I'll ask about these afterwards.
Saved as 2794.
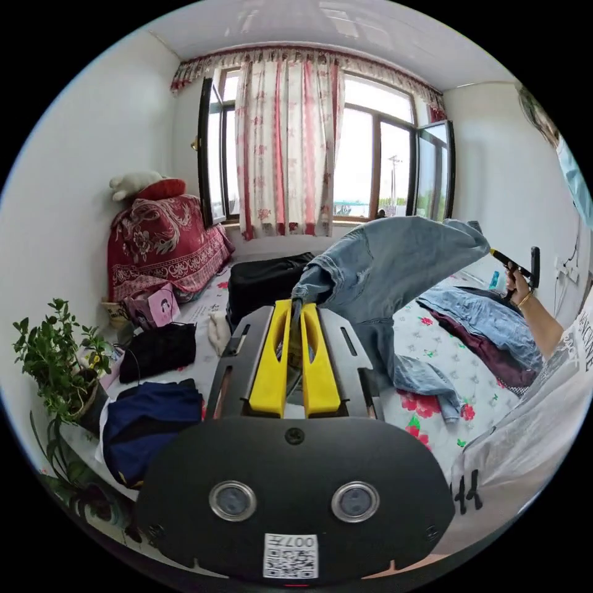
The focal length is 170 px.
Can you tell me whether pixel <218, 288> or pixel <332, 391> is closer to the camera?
pixel <332, 391>
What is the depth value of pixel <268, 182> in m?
1.51
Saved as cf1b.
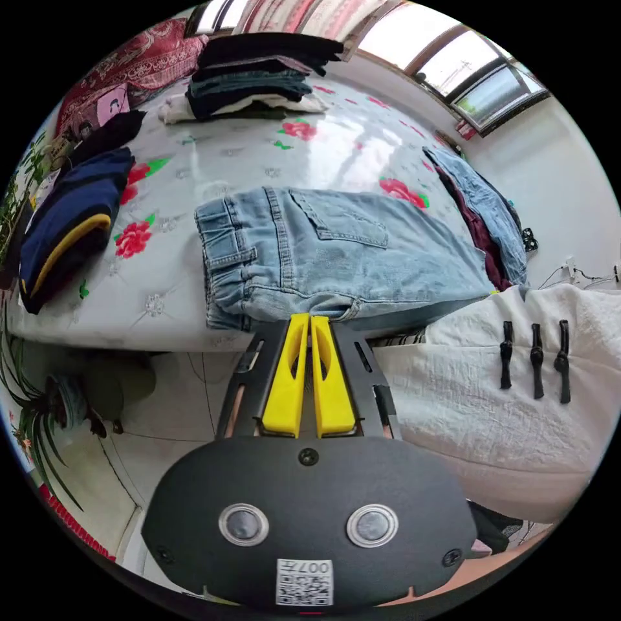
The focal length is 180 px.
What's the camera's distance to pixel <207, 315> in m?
0.22
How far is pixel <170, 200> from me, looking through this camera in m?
0.24
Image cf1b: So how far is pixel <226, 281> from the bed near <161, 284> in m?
0.13
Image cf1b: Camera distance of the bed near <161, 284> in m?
0.22
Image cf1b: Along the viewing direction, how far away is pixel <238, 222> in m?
0.21
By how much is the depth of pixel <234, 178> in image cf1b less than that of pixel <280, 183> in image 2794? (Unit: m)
1.23
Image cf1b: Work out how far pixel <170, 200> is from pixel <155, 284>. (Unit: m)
0.18
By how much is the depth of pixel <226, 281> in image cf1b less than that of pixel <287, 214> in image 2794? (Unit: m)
1.45
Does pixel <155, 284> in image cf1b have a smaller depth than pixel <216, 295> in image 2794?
Yes
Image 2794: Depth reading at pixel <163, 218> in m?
0.82
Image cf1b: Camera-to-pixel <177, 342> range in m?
0.24
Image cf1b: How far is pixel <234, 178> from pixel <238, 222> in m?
0.19
